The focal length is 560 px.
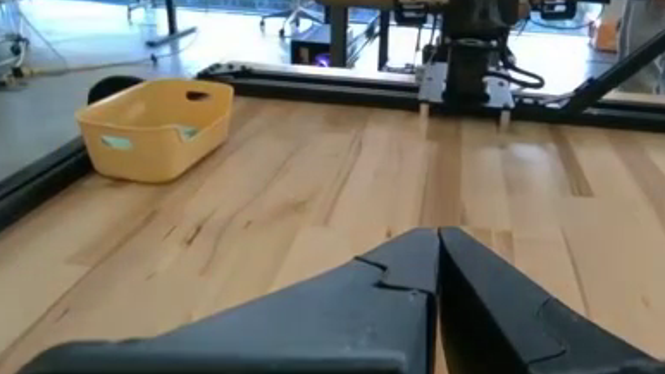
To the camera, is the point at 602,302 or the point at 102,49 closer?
the point at 602,302

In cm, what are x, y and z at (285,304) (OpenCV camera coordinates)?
(-0.6, 1.4, 7.0)

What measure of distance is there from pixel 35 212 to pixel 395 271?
0.484m

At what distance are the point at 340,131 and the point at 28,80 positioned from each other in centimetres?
355.0

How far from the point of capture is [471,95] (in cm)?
73.0

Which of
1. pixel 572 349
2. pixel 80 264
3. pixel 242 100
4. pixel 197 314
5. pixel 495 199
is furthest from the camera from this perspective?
pixel 242 100

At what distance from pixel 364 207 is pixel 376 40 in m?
2.992

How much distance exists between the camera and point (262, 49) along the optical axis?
4122mm

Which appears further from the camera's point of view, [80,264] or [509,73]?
[509,73]

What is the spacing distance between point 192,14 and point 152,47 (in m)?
0.654

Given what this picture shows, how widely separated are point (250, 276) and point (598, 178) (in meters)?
0.378

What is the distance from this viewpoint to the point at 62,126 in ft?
9.729

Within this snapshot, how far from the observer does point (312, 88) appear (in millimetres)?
783

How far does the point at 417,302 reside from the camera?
73 millimetres

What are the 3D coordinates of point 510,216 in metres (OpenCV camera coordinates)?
(0.161, 0.026, 0.493)

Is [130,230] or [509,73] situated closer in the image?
[130,230]

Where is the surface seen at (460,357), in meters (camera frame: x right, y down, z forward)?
(0.019, 0.026, 0.084)

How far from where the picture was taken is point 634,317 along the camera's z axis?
1.210 ft

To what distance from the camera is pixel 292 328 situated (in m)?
0.063

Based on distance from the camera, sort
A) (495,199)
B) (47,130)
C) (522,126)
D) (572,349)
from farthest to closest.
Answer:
(47,130)
(522,126)
(495,199)
(572,349)

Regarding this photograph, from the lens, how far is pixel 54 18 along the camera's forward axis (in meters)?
4.713

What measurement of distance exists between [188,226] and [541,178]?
35.0 centimetres

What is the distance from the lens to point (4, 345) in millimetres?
352
